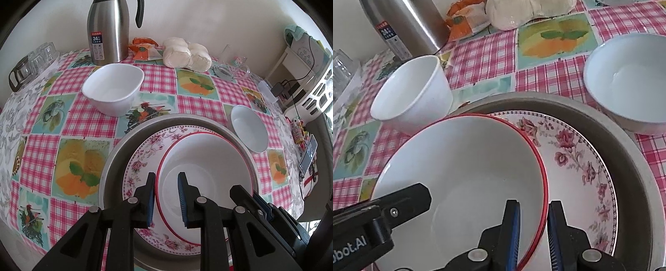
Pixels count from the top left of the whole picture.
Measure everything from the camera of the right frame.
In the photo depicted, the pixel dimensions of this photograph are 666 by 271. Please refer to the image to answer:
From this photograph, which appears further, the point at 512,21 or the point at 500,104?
the point at 512,21

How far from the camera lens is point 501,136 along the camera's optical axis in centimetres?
15.3

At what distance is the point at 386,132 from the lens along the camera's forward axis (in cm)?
38.2

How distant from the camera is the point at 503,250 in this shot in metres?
0.083

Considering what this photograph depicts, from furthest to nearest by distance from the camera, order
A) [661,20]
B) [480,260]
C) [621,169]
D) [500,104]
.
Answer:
1. [661,20]
2. [500,104]
3. [621,169]
4. [480,260]

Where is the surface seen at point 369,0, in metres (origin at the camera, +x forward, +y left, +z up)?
(0.367, 0.250, 0.249)

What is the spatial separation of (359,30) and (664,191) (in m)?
0.803

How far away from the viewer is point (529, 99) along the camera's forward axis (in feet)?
0.666

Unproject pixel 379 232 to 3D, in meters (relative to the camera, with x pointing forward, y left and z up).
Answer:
(0.086, 0.049, -0.038)

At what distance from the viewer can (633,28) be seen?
284mm

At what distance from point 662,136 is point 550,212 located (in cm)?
15.8

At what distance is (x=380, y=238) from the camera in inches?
3.38

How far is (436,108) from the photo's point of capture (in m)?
0.308

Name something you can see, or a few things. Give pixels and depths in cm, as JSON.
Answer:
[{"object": "round white bowl", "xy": [645, 83], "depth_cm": 20.2}]

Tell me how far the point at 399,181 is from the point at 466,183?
4.9cm

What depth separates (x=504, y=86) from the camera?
0.321 metres

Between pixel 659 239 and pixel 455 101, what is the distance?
0.302 metres

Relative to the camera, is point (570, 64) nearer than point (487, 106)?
No
